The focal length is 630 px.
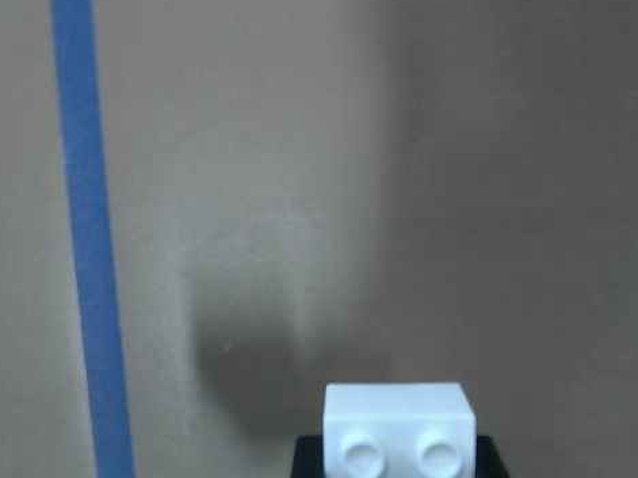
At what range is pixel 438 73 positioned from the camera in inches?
6.16

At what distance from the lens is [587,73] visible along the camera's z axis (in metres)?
0.154

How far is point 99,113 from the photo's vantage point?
163mm

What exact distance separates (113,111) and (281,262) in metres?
0.057

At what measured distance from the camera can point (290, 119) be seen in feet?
0.526

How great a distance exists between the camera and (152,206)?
0.165 m

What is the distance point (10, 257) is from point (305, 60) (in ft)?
0.305

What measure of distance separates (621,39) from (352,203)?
7.8cm

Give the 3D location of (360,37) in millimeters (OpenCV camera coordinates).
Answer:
(10, -50, 156)

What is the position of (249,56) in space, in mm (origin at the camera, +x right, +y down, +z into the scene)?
(-17, -46, 159)

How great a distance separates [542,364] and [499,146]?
5.9 cm

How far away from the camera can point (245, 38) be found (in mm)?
158

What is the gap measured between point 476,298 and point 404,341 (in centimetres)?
2.2

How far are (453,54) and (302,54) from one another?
0.038 meters

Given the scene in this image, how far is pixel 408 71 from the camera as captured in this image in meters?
0.157

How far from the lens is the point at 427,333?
0.165 meters

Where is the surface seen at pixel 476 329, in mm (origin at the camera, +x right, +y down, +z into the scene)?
(42, 24, 164)

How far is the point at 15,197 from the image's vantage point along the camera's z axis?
16.7cm
